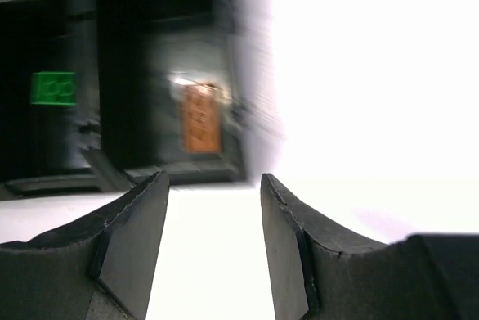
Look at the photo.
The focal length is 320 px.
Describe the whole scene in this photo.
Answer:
Two black gripper fingers reach in from the bottom of the view over a bright white surface. At the upper left is a dark container with separate compartments, holding a green piece and an orange piece. The picture is blurry, especially away from the gripper.
I need to center on the orange lego at [200, 118]. Shift left or right?
Answer:
left
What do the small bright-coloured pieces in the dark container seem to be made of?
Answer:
They seem to be made of plastic.
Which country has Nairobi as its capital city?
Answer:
Nairobi is the capital city of Kenya.
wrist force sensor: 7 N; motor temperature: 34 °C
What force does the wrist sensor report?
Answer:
The wrist sensor reports a force of 7 N.
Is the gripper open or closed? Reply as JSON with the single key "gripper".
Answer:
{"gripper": "open"}
